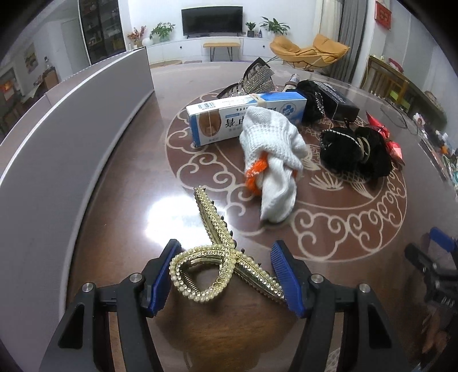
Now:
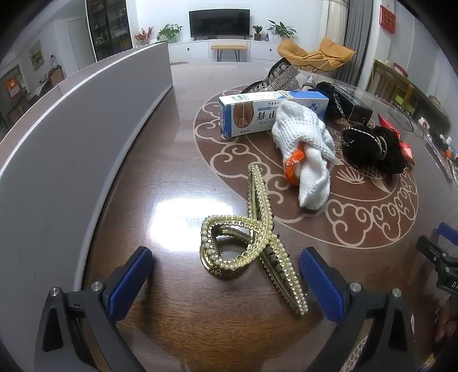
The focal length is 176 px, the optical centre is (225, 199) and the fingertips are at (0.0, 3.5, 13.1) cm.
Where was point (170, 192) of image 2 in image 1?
[140, 206]
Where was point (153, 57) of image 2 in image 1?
[132, 65]
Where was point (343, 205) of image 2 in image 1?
[313, 214]
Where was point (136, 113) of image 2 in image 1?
[113, 125]
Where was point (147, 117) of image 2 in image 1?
[125, 126]
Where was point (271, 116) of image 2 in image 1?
[241, 122]
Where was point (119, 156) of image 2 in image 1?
[97, 170]
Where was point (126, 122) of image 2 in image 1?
[103, 135]
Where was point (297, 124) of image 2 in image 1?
[262, 132]
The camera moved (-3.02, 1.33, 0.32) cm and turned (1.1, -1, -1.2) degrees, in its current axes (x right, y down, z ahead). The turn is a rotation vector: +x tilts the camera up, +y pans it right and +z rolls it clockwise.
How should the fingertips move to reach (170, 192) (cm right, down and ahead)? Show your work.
Match in image 1: (140, 206)
Lens distortion: too large to triangulate
Depth ≈ 15.2 cm
Right of the camera ≈ -4.9 cm
Down from the camera ≈ -0.6 cm
Offset = (right, down, depth) - fingertips = (-4.9, -0.6, 15.2) - (0.0, 3.5, 13.1) = (-4.9, -4.1, 2.1) cm
Would the fingertips close on that exact spot? no
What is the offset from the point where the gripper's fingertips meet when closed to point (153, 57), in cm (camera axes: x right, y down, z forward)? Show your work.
Match in image 1: (132, 65)
Lens distortion: too large to triangulate
Depth ≈ 17.6 cm
Right of the camera ≈ -10.4 cm
Down from the camera ≈ -20.5 cm
Offset = (right, down, depth) - fingertips = (-10.4, -20.5, 17.6) - (0.0, 3.5, 13.1) = (-10.4, -24.0, 4.5) cm
Would the fingertips close on that exact spot? no
